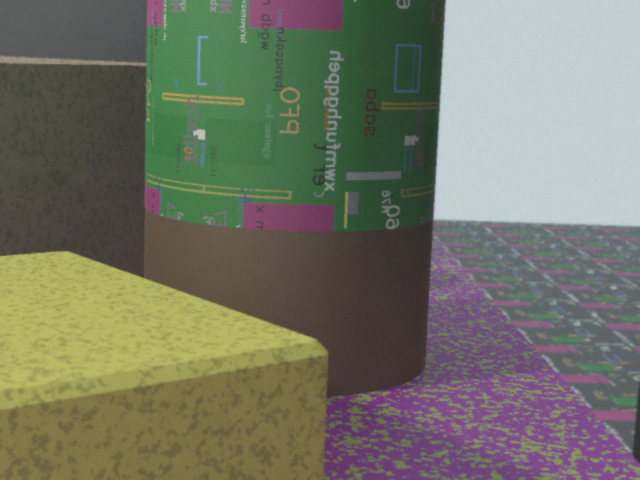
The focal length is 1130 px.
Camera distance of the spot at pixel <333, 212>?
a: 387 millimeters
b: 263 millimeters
b: 263 millimeters

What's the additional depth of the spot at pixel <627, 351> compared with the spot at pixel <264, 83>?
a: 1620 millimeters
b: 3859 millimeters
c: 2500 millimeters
c: 2500 millimeters

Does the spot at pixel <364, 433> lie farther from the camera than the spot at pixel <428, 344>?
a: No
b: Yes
a: No

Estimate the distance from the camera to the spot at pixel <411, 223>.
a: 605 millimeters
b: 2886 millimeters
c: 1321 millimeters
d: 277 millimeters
d: 277 millimeters

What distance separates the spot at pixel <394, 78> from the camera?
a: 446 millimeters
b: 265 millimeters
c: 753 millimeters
b: 265 millimeters

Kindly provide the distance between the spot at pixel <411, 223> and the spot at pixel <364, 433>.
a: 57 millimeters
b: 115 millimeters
a: 57 millimeters

